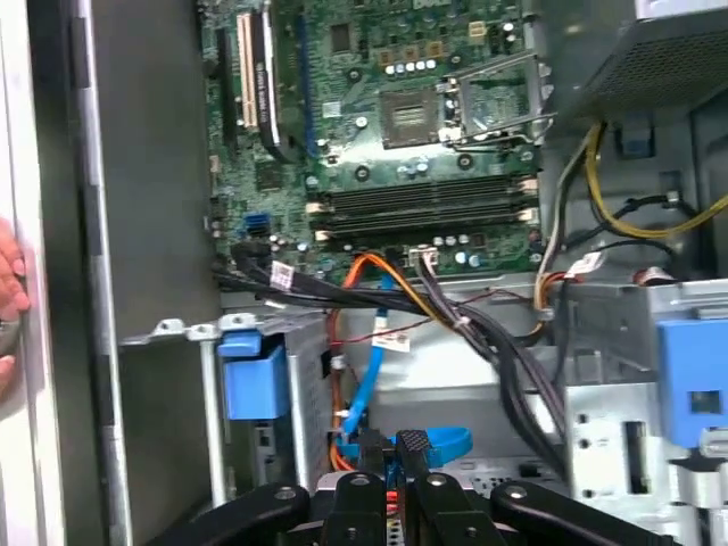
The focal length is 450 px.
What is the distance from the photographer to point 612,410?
0.175 m

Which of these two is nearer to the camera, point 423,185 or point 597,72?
point 597,72

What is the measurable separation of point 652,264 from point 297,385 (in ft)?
0.848

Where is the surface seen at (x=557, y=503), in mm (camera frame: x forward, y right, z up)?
(103, 45, -52)

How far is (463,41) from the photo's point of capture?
323 millimetres

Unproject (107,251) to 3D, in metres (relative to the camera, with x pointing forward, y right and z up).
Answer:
(0.201, -0.114, 0.012)

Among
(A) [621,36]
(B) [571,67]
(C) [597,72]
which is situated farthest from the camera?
(B) [571,67]

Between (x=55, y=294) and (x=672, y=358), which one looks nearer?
(x=672, y=358)

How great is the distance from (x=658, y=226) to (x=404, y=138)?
0.187m

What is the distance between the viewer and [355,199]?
328mm

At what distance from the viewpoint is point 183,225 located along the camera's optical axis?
0.980 feet

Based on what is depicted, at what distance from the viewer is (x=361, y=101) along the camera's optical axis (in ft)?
1.100

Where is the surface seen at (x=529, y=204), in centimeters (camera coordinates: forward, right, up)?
(30.3, 11.3, 5.0)

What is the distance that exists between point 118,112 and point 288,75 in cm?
11.1

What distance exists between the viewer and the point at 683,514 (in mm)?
172

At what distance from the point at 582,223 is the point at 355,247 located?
0.532 feet

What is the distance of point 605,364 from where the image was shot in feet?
0.726

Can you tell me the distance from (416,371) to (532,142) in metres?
0.186

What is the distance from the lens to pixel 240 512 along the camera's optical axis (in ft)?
0.323

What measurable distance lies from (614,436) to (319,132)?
27.2 cm

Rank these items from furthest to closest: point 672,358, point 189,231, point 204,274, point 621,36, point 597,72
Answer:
point 204,274
point 189,231
point 597,72
point 621,36
point 672,358

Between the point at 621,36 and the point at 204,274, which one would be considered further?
the point at 204,274

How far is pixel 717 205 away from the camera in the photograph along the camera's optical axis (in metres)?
0.249
